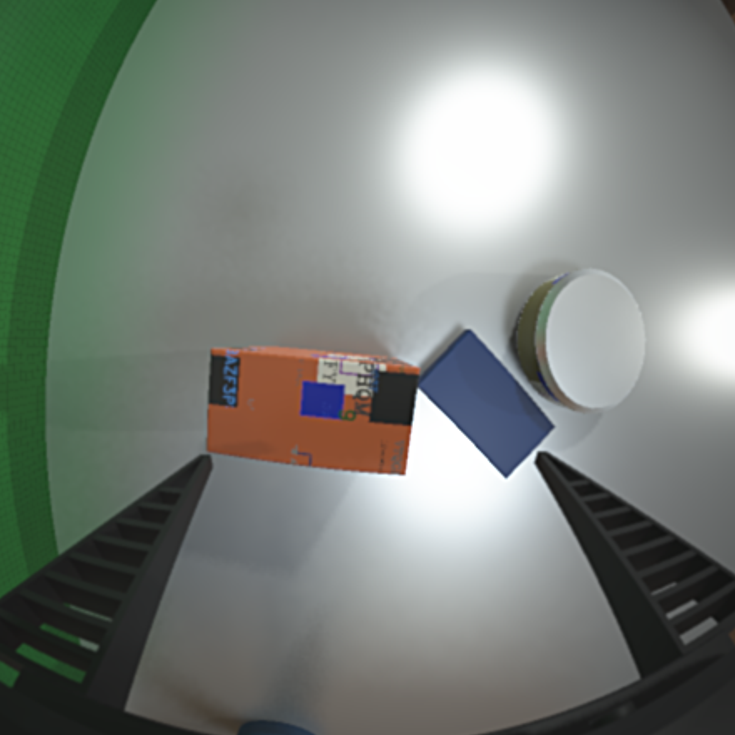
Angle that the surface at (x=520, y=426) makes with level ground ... 0 deg
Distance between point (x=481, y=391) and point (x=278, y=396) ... 13 cm
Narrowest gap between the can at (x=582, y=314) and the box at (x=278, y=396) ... 8 cm
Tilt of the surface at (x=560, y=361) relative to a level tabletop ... 0 deg
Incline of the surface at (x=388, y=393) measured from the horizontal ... 0 deg
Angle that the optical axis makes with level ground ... 86 deg
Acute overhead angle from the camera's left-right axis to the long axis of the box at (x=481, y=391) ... 45 deg
